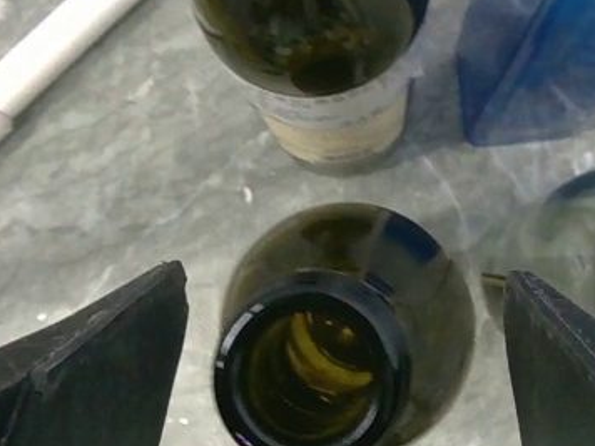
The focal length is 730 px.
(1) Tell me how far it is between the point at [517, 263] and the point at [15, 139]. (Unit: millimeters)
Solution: 288
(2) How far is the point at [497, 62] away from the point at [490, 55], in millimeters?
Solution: 16
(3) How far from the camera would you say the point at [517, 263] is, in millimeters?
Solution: 275
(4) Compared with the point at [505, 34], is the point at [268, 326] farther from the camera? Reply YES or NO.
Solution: NO
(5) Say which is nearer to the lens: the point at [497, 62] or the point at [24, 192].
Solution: point at [497, 62]
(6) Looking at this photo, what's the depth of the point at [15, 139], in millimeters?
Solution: 419
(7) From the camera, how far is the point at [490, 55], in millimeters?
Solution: 291
